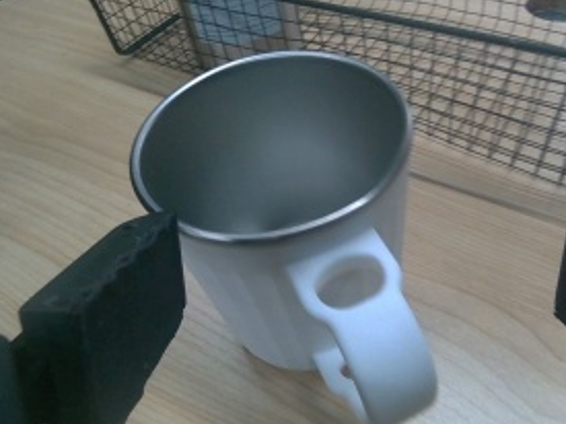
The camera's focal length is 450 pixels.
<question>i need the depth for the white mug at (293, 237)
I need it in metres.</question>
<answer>The depth of the white mug at (293, 237) is 0.119 metres.</answer>
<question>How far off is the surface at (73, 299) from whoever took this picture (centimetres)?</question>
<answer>The camera sees the surface at (73, 299) at a depth of 6.4 centimetres.</answer>
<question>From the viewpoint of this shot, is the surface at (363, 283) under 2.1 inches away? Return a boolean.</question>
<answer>false</answer>
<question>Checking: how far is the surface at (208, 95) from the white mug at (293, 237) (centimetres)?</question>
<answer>From the surface at (208, 95) to the white mug at (293, 237) it is 7.6 centimetres.</answer>
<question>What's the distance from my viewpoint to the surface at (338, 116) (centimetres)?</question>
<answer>The estimated depth of the surface at (338, 116) from the camera is 16.8 centimetres.</answer>
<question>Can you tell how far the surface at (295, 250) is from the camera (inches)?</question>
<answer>The distance from the camera to the surface at (295, 250) is 4.8 inches.</answer>
